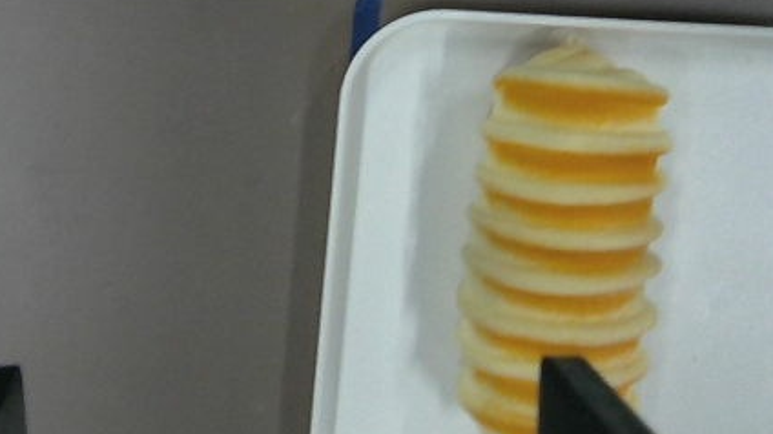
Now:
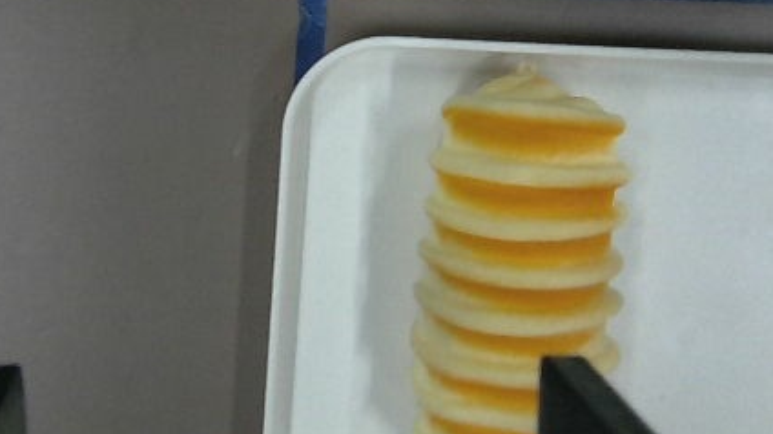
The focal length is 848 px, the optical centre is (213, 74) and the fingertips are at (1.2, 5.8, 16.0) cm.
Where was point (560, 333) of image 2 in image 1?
[602, 293]
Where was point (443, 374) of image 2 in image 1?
[489, 331]
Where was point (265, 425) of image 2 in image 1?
[316, 381]
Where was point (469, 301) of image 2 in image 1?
[516, 262]
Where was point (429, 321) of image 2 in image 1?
[476, 281]
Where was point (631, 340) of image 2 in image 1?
[667, 302]
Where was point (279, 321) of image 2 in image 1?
[332, 282]
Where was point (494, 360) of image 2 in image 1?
[539, 317]
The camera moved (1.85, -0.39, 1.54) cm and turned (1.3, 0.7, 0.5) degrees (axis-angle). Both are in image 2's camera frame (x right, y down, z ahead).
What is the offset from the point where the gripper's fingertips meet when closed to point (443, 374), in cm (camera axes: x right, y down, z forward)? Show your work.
In image 1: (489, 331)
Lens distortion: small
Without the rotation = (489, 331) rotated by (-1.3, -0.7, -0.5) degrees = (482, 349)
Shift in x = 482 − 443 = 39 px
Pixels from centre = 482 − 213 = 269 px
Depth = (focal length × move right − pixels from centre × move ahead) ÷ shift = (848 × 1.85 − 269 × 1.54) ÷ 39 = (1568.8 − 414.26) ÷ 39 = 1154.54 ÷ 39 = 29.6 cm
Right of the camera = (x − centre x) × depth ÷ focal length = (443 − 213) × 29.6 ÷ 848 = 8.0 cm
Down from the camera = (y − centre y) × depth ÷ focal length = (374 − 74) × 29.6 ÷ 848 = 10.5 cm
Offset = (right, down, depth) − fingertips = (8.0, 10.5, 29.6) − (1.2, 5.8, 16.0) = (6.8, 4.7, 13.6) cm
If I closed now, would that point be between the fingertips? no
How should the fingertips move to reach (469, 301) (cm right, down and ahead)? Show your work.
In image 1: (516, 262)
Lens distortion: small
Without the rotation = (516, 262) rotated by (-1.3, -0.7, -0.5) degrees = (508, 279)
Shift in x = 508 − 469 = 39 px
Pixels from centre = 508 − 213 = 295 px
Depth = (focal length × move right − pixels from centre × move ahead) ÷ shift = (848 × 1.85 − 295 × 1.54) ÷ 39 = (1568.8 − 454.3) ÷ 39 = 1114.5 ÷ 39 = 28.6 cm
Right of the camera = (x − centre x) × depth ÷ focal length = (469 − 213) × 28.6 ÷ 848 = 8.6 cm
Down from the camera = (y − centre y) × depth ÷ focal length = (301 − 74) × 28.6 ÷ 848 = 7.7 cm
Offset = (right, down, depth) − fingertips = (8.6, 7.7, 28.6) − (1.2, 5.8, 16.0) = (7.4, 1.9, 12.6) cm
If I closed now, would that point be between the fingertips? no
